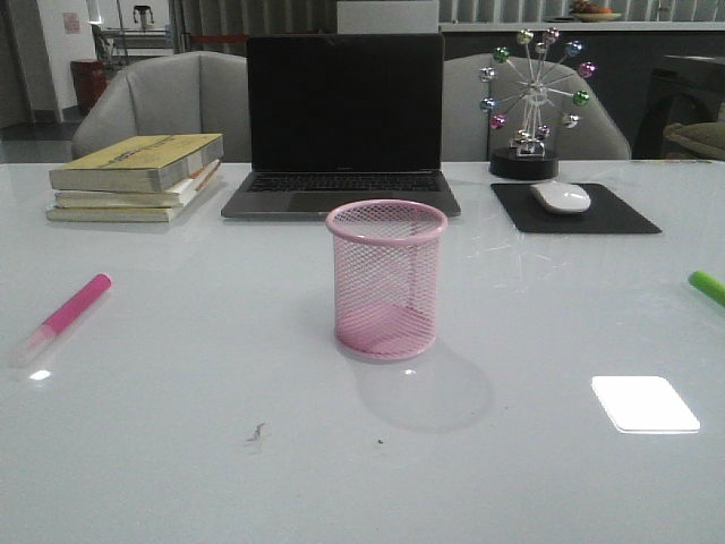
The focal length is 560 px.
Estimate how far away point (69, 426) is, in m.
0.349
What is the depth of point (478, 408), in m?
0.365
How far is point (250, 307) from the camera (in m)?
0.491
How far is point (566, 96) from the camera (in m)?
1.087
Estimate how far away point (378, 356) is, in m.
0.411
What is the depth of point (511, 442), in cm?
33.5
